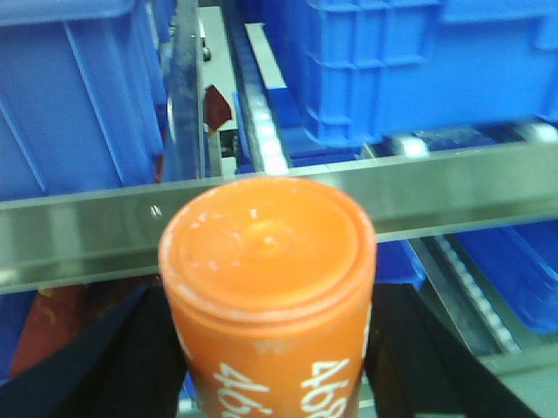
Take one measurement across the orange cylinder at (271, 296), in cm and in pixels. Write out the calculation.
Real span ≈ 4.1 cm
Edge pixels: (166, 296), (371, 296)
Span in pixels = 371 − 166 = 205 px
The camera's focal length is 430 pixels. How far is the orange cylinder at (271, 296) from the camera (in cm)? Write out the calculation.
Distance = focal length × real span / span in pixels = 430 × 4.1 / 205 = 8.6 cm
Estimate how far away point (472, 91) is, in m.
0.438
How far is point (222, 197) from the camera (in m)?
0.102
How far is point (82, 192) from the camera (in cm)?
36.3
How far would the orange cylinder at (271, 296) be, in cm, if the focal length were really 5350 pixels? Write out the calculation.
Distance = focal length × real span / span in pixels = 5350 × 4.1 / 205 = 107.0 cm
